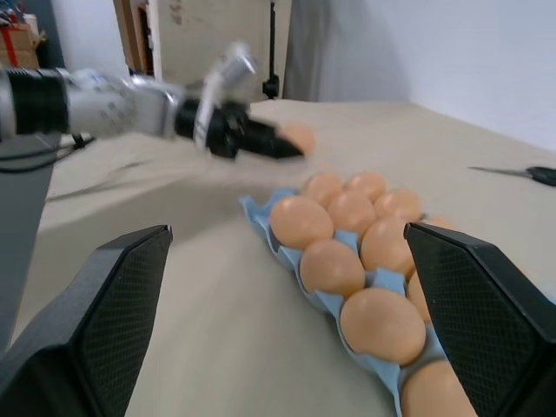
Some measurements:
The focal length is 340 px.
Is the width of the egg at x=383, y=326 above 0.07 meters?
No.

